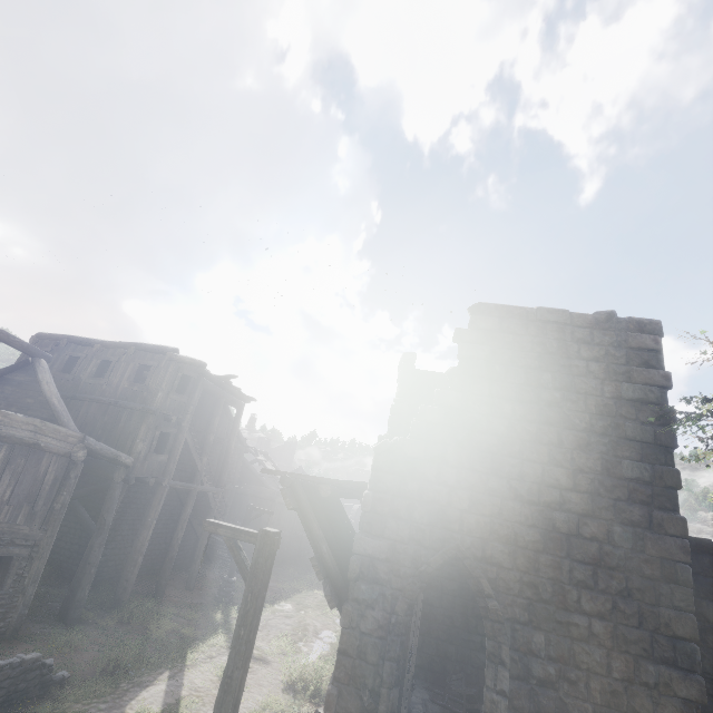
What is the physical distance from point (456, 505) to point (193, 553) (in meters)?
21.2

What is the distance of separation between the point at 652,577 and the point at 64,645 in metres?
15.7

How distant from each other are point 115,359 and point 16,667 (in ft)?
39.5

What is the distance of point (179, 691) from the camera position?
973 centimetres

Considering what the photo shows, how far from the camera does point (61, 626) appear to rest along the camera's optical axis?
11250 mm

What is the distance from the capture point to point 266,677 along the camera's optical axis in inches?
460

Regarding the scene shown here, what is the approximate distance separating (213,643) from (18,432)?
10042 millimetres

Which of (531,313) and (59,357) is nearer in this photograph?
(531,313)

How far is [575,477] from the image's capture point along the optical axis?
725cm

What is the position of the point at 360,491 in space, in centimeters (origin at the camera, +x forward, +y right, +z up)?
(821, 9, -312)

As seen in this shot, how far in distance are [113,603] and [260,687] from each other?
7761 millimetres

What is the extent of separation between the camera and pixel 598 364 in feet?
26.4

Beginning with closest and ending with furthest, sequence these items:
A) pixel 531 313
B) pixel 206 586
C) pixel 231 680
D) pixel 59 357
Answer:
1. pixel 231 680
2. pixel 531 313
3. pixel 59 357
4. pixel 206 586

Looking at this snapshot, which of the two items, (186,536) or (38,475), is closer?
(38,475)

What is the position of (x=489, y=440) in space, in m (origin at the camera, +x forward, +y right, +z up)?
(7.72, 2.88, -1.82)

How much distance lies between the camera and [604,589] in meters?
6.50

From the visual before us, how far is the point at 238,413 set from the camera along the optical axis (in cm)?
2211

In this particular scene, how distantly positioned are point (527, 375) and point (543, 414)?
92 cm

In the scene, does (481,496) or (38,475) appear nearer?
(481,496)

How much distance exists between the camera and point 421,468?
302 inches

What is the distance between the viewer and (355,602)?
272 inches

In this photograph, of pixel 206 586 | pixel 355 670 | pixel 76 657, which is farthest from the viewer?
pixel 206 586

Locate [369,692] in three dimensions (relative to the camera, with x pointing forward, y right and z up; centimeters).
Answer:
(630, 23, -593)
